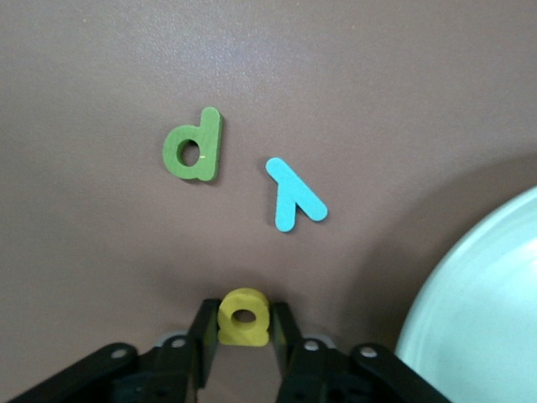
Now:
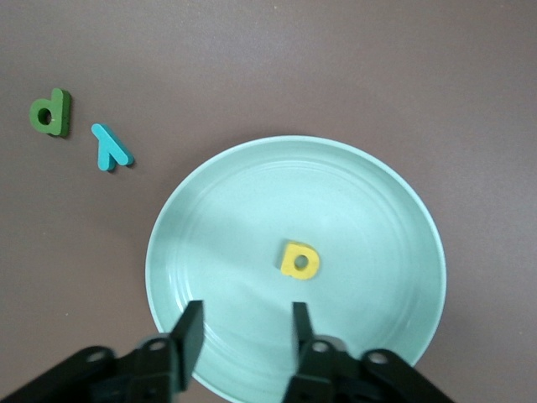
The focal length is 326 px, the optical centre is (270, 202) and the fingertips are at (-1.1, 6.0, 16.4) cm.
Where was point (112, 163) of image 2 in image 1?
[295, 219]
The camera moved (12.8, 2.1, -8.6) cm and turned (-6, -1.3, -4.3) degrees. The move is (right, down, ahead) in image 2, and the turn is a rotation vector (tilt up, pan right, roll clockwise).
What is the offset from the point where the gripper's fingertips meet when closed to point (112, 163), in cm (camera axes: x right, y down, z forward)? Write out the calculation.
Match in image 1: (295, 219)
Lens distortion: small
With the camera's turn undone = (295, 219) rotated by (6, 1.3, 4.3) degrees = (302, 187)
Parallax in x = 302 - 112 = 190 px
Pixels from centre = 302 - 270 = 32 px
Depth = (focal length * move right - pixels from centre * move ahead) / parallax = (326 * 12.8 - 32 * (-8.6)) / 190 = (4172.8 - (-275.2)) / 190 = 4448 / 190 = 23.4 cm
Right of the camera = (x - centre x) * depth / focal length = (112 - 270) * 23.4 / 326 = -11.3 cm
Down from the camera = (y - centre y) * depth / focal length = (163 - 202) * 23.4 / 326 = -2.8 cm
From the fingertips = (right, down, depth) - fingertips = (-11.3, -2.8, 23.4) - (-1.1, 6.0, 16.4) = (-10.2, -8.8, 7.0) cm
Is that point where the fingertips would close? no
